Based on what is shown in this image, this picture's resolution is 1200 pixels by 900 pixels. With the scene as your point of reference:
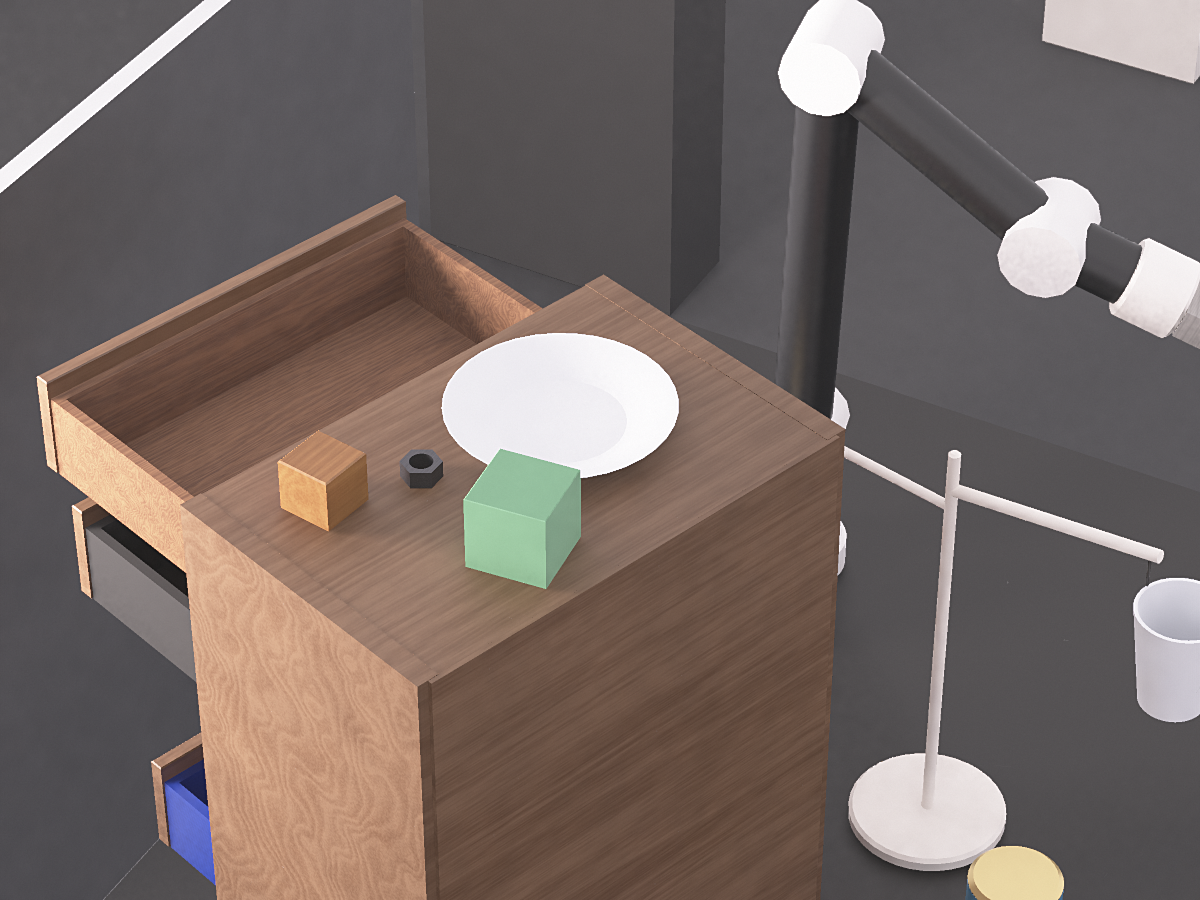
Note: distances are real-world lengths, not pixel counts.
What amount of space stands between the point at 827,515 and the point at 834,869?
0.492m

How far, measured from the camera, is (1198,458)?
457.0cm

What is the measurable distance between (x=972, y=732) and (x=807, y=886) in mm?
342

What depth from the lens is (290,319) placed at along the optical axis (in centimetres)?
275.5

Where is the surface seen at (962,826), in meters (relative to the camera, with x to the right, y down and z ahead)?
(0.297, 0.308, 2.984)

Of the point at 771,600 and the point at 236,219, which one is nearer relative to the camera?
the point at 771,600

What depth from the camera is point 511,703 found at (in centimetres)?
241.1

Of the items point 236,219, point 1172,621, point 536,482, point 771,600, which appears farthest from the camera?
point 236,219

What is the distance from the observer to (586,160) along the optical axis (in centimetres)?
471.6

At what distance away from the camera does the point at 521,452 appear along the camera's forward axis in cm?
251.6

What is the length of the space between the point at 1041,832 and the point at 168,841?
28.39 inches

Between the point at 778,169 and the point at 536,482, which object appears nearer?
the point at 536,482

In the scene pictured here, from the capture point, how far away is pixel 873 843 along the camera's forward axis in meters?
2.971

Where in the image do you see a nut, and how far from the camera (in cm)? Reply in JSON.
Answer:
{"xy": [421, 468], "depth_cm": 250.8}

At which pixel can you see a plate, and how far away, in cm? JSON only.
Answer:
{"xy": [561, 402], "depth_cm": 256.0}

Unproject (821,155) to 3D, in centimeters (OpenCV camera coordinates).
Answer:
(18.0, -23.9, 295.8)

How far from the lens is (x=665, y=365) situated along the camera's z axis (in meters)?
2.599

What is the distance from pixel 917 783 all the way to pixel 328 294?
2.176 feet

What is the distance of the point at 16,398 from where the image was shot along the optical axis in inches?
121.68
